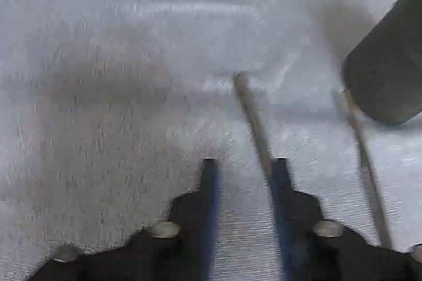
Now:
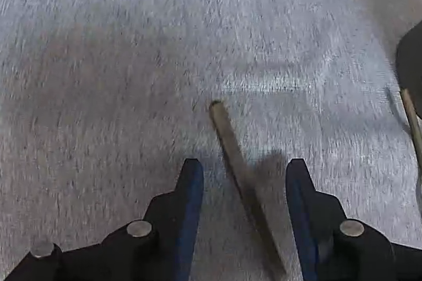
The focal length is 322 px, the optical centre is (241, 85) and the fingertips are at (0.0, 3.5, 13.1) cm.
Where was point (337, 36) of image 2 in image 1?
[295, 52]
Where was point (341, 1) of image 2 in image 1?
[300, 27]
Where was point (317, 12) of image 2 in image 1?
[281, 35]
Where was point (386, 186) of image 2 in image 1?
[328, 163]
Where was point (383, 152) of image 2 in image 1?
[326, 136]
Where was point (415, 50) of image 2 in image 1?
[355, 61]
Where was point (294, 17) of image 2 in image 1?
[262, 38]
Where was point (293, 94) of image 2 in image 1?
[255, 92]
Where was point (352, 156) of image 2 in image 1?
[299, 137]
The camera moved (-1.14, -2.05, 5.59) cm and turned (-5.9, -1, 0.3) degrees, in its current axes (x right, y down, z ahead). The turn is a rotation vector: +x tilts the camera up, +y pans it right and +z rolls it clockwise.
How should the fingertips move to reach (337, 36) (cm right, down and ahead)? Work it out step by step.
Same point in image 1: (295, 52)
Lens distortion: too large to triangulate
Depth ~ 17.3 cm
Right of the camera ~ 5.4 cm
Down from the camera ~ -2.7 cm
From the fingertips = (right, down, depth) - fingertips = (5.4, -2.7, 17.3) - (0.0, 3.5, 13.1) = (5.4, -6.2, 4.2) cm
Between the fingers? no
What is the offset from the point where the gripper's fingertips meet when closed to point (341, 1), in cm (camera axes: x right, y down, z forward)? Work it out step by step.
Same point in image 1: (300, 27)
Lens distortion: too large to triangulate
Depth ~ 18.6 cm
Right of the camera ~ 6.1 cm
Down from the camera ~ -5.1 cm
From the fingertips = (right, down, depth) - fingertips = (6.1, -5.1, 18.6) - (0.0, 3.5, 13.1) = (6.1, -8.6, 5.5) cm
Between the fingers? no
